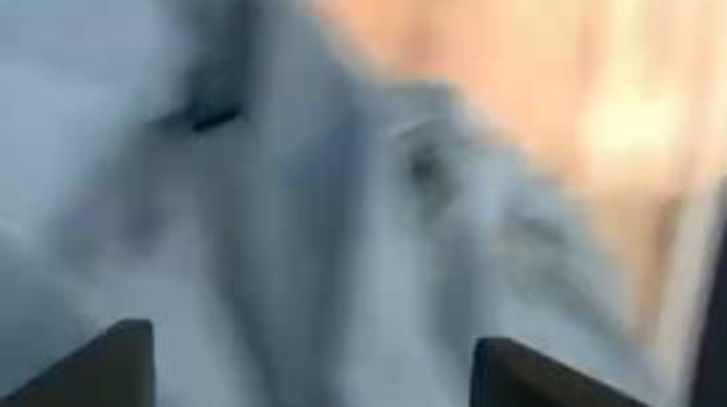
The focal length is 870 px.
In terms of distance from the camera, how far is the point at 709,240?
46.9 centimetres

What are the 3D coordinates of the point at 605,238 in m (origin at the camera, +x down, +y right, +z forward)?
(0.018, 0.116, 0.447)

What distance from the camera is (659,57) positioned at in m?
0.514

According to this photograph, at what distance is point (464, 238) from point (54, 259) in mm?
130

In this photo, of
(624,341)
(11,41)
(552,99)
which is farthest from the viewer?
(552,99)

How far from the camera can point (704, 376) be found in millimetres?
420

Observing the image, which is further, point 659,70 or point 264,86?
point 659,70

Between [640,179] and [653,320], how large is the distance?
0.242 ft

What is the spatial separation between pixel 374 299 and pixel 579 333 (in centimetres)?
13.7

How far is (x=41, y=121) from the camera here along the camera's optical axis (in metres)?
0.150

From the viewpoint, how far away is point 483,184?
25.5 cm

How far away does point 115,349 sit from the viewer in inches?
3.71

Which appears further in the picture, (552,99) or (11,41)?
(552,99)

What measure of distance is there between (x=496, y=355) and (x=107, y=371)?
45 mm

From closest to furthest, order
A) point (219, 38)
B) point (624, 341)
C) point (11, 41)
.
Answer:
point (11, 41)
point (219, 38)
point (624, 341)

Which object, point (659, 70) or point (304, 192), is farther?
point (659, 70)

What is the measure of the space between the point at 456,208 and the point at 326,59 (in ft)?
0.215

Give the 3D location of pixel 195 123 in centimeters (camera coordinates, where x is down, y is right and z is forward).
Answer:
(-1.8, -3.9, 19.6)

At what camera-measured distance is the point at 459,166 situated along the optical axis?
0.829 feet

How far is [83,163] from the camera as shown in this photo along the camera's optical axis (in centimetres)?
15.6

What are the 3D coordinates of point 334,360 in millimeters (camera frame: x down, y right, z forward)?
(31, -6, 171)

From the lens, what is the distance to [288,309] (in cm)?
17.7

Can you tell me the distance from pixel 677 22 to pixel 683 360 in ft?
0.679
